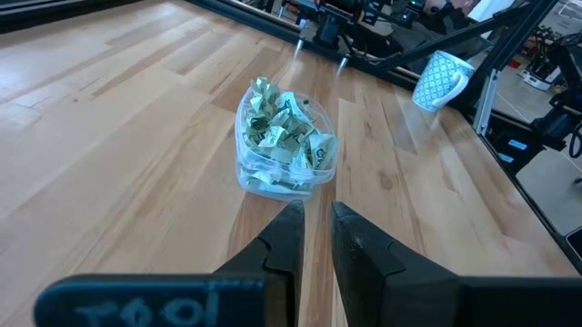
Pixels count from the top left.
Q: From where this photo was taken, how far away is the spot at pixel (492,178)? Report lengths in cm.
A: 47.7 cm
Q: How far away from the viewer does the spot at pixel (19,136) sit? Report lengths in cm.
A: 23.3 cm
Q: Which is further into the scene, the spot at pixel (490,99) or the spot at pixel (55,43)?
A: the spot at pixel (490,99)
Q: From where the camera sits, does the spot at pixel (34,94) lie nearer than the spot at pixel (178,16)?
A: yes
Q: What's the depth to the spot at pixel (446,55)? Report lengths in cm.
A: 60.2 cm
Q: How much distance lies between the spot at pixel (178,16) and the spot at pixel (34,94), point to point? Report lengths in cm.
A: 36.0 cm
